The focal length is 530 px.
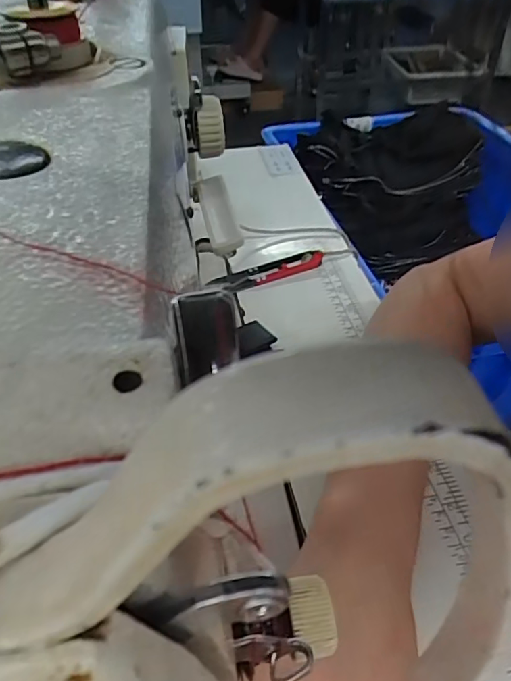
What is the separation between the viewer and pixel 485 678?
233 mm

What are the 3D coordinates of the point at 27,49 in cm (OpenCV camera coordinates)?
(-6.4, -8.2, 14.9)

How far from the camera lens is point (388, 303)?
0.358 m

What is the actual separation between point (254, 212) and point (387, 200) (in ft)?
0.858

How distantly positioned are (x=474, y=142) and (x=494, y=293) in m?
0.574

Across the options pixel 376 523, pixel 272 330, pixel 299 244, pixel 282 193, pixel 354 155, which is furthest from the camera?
pixel 354 155

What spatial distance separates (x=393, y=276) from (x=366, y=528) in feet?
2.208

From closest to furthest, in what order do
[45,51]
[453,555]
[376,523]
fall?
[45,51] → [376,523] → [453,555]

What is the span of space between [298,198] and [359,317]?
10.56 inches

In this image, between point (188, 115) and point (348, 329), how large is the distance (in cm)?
19.3

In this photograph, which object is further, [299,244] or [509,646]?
[299,244]

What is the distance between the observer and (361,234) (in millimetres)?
795

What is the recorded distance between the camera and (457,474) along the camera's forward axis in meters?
0.304

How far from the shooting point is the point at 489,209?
83.9 cm

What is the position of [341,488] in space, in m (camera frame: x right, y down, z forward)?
(0.041, 0.070, 0.252)

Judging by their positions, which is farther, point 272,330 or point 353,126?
point 353,126

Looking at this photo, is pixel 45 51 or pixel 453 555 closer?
pixel 45 51

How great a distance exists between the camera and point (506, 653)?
242 mm

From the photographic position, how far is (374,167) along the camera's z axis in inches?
30.13

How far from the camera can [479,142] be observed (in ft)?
2.574

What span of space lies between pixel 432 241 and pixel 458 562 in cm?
65.9

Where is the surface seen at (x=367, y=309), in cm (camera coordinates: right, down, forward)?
(9.0, -2.5, 42.4)

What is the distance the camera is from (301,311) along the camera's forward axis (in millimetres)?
420
